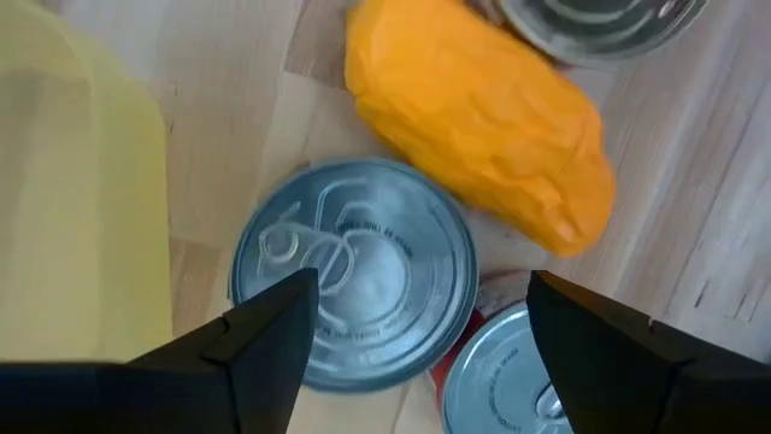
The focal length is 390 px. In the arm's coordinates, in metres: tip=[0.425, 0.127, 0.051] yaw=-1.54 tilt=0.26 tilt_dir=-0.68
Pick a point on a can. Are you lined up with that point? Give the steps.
Can: at (349, 271)
Going straight down, the gripper lands at: (399, 255)
Gap right in the image ≈ -0.018 m
Gap up in the image ≈ -0.004 m
Image right, in the arm's axes = (cos(yaw), sin(yaw)) = (cos(-1.54), sin(-1.54)) = (0.031, -1.000)
Image up, in the arm's axes = (-sin(yaw), cos(yaw)) = (1.000, 0.031)
Move = gap right × image right + gap up × image up = -0.018 × (0.031, -1.000) + (-0.004) × (1.000, 0.031) = (-0.005, 0.018) m
Goal = tip + move = (0.425, 0.127) + (-0.005, 0.018) = (0.420, 0.145) m
Distance to move = √((-0.005)² + 0.018²) = 0.019 m
Lined up (within 0.02 m)? 0.019 < 0.02, so yes
